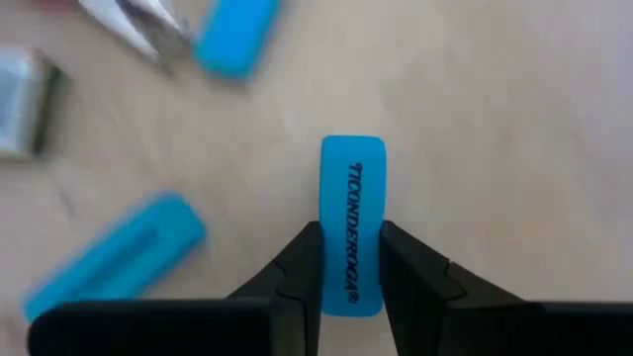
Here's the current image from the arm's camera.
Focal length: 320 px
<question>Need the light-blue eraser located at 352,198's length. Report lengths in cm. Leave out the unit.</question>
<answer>5.6</answer>
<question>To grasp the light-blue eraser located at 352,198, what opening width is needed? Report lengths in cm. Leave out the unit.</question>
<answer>1.9</answer>
